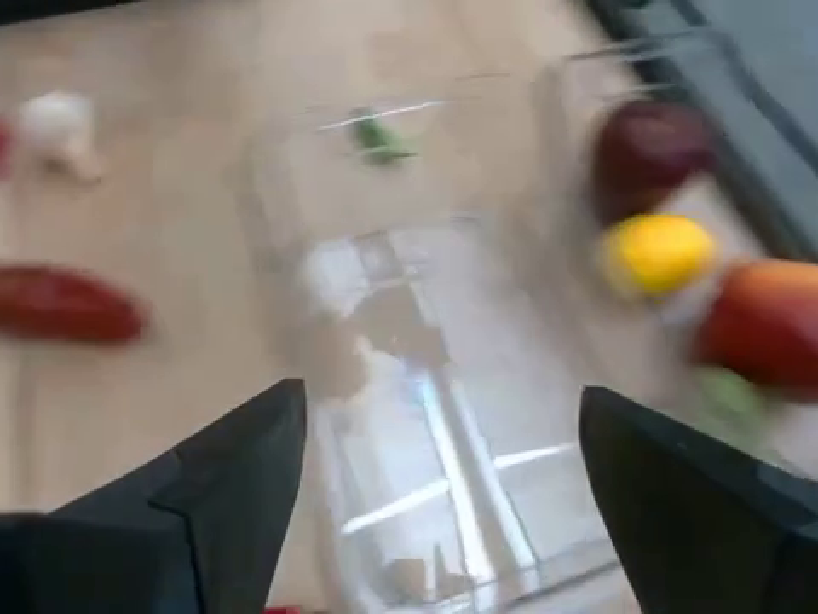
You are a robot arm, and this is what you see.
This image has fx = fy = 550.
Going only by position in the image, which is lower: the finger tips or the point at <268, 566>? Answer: In the image, the point at <268, 566> appears lower than the finger tips.
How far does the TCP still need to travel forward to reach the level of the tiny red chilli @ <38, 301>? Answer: Estimated 8.3 inches.
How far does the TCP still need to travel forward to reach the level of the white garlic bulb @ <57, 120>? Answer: Estimated 12.2 inches.
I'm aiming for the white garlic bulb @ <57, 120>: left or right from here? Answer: Left, judging by the image.
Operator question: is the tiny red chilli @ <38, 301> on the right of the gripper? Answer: no
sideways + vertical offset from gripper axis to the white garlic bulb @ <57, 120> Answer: Shift 9.9 inches left and 1.8 inches up.
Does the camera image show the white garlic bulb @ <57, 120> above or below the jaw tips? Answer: The white garlic bulb @ <57, 120> appears above the jaw tips in the camera image.
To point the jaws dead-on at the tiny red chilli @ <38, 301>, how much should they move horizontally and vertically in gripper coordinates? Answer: The gripper should go 8.9 inches left and 2.1 inches down.
